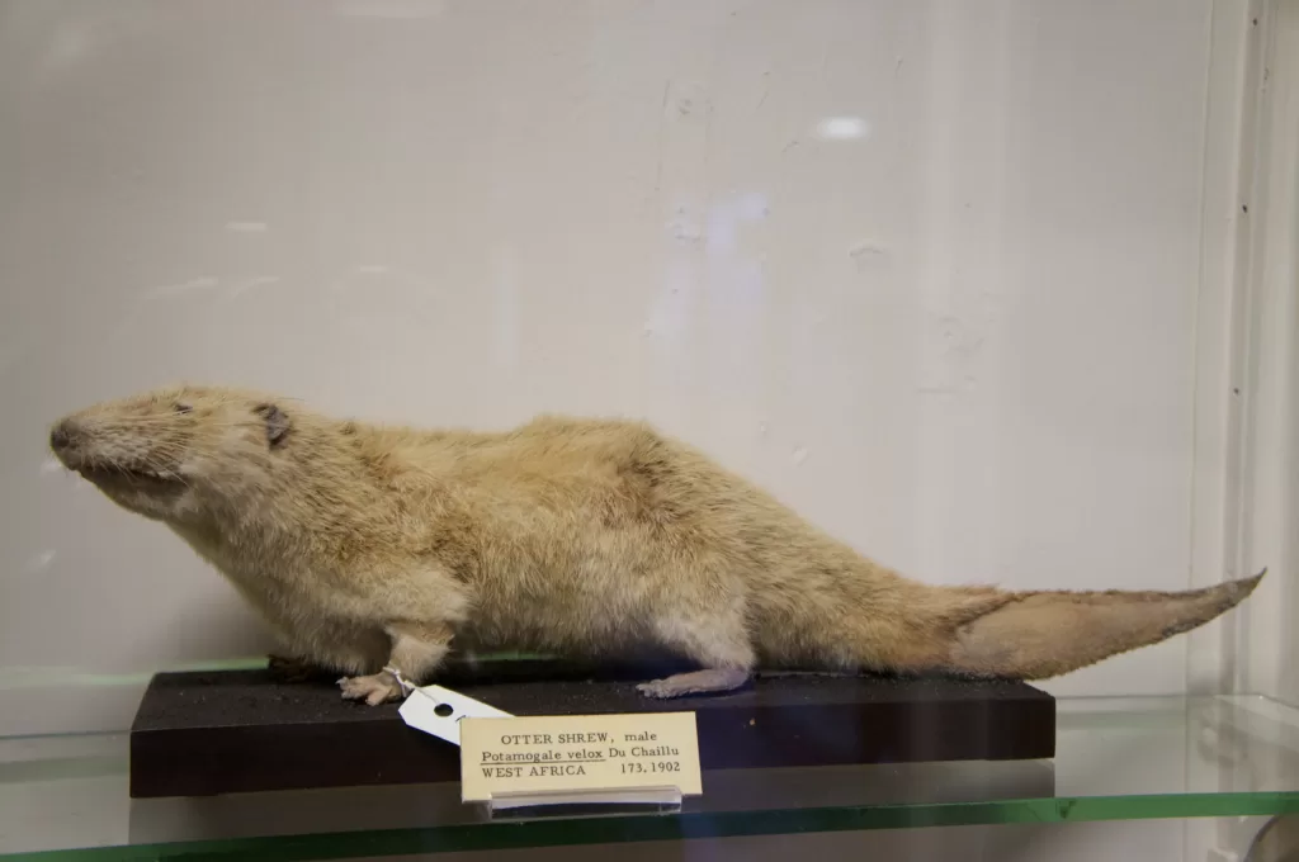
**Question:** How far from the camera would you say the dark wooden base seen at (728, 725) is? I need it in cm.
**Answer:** 69.9 cm

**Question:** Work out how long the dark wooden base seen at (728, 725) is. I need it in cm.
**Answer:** 40.5 cm

